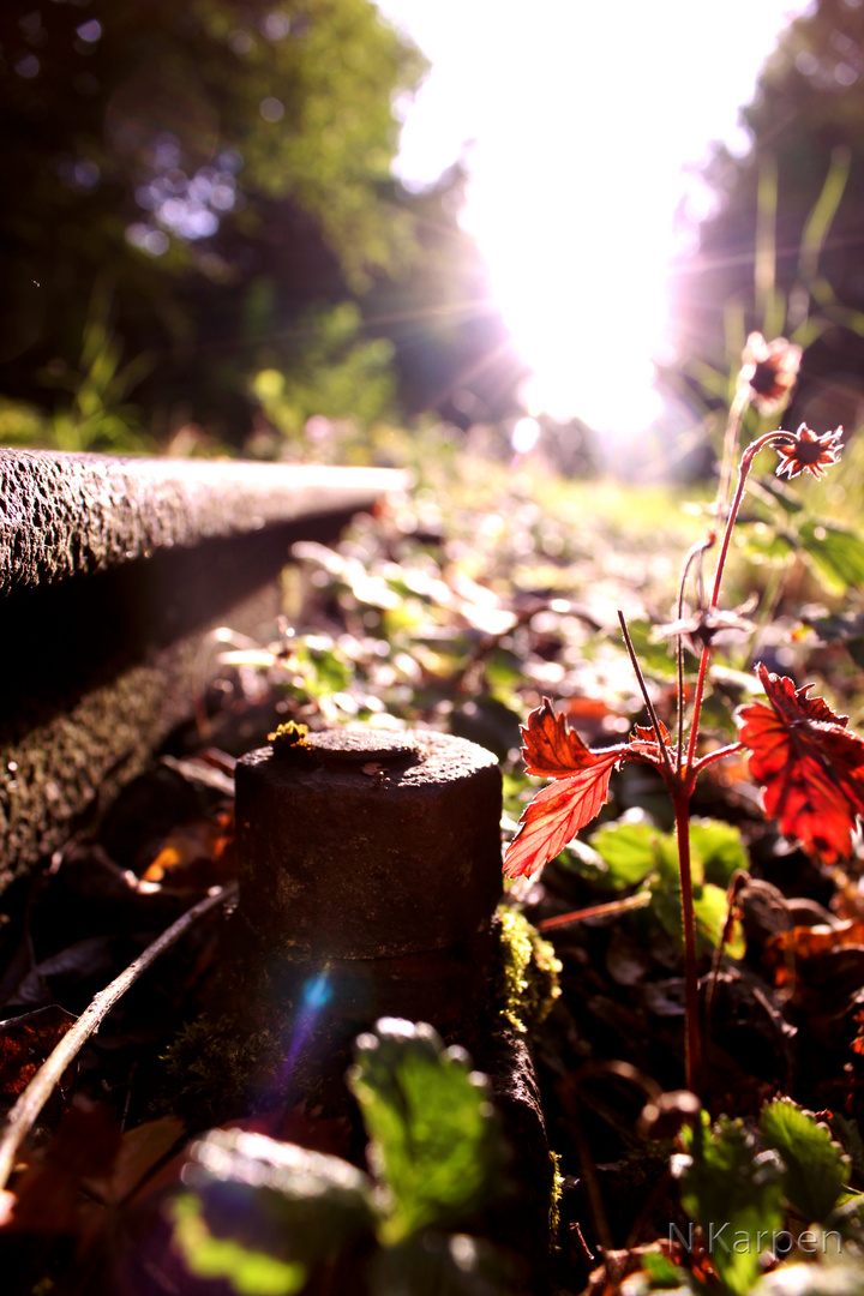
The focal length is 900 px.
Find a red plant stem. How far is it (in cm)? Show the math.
Position in the image: (718, 580)
Opposite edges: (687, 779), (760, 437)
Span in the image = √((760 - 687)² + (779 - 437)²) = 350 px
Actual span ≈ 5.5 cm
Distance from the camera = focal length × actual span / span in the image = 900 × 5.5 / 350 = 14.1 cm
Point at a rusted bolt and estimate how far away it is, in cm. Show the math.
Position in the image: (369, 843)
Opposite edges: (241, 858), (498, 827)
Span in the image = √((498 - 241)² + (858 - 827)²) = 259 px
Actual span ≈ 4.5 cm
Distance from the camera = focal length × actual span / span in the image = 900 × 4.5 / 259 = 15.6 cm
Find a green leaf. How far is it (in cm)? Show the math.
Position in the image: (424, 1127)
Opposite edges: (397, 1020), (450, 1219)
Span in the image = √((450 - 397)² + (1219 - 1020)²) = 206 px
Actual span ≈ 2.2 cm
Distance from the camera = focal length × actual span / span in the image = 900 × 2.2 / 206 = 9.6 cm
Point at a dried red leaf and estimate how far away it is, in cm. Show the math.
Position in the image: (567, 789)
Opposite edges: (511, 876), (637, 729)
Span in the image = √((637 - 511)² + (876 - 729)²) = 194 px
Actual span ≈ 3.1 cm
Distance from the camera = focal length × actual span / span in the image = 900 × 3.1 / 194 = 14.4 cm
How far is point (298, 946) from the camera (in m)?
0.156
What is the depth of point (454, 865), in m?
0.158
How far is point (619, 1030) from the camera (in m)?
0.191
